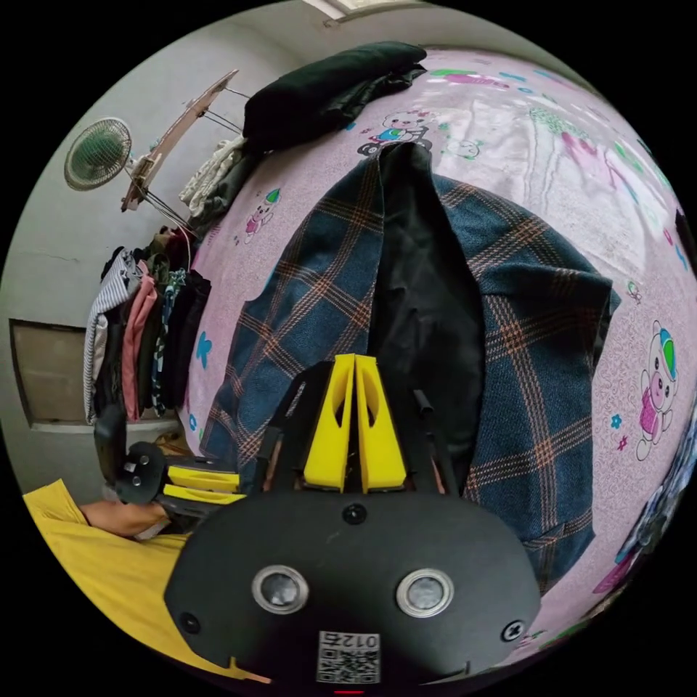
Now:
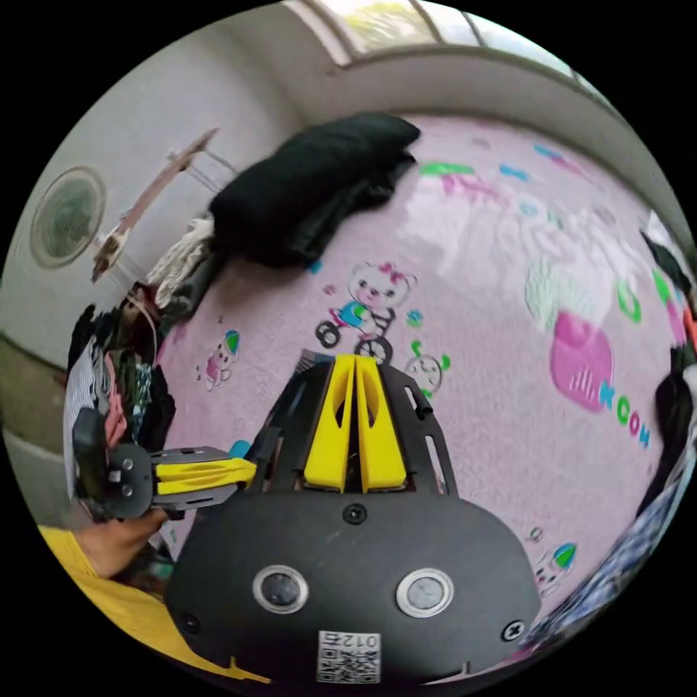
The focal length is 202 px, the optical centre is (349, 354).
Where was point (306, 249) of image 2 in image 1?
[342, 110]
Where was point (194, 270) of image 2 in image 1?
[227, 172]
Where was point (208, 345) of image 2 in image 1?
[247, 215]
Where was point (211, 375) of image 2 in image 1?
[251, 230]
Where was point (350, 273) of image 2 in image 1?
[383, 119]
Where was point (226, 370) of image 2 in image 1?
[268, 215]
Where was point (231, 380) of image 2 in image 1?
[273, 218]
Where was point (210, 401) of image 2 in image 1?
[250, 247]
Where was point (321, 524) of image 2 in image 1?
on the gripper
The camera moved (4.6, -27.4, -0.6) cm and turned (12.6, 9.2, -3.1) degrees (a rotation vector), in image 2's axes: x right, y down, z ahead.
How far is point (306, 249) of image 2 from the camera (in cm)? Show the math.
Same point in image 1: (342, 110)
Lens distortion: too large to triangulate
Depth ~ 35.5 cm
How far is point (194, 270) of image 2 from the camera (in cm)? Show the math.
Same point in image 1: (227, 172)
Lens distortion: too large to triangulate
Depth ~ 52.7 cm
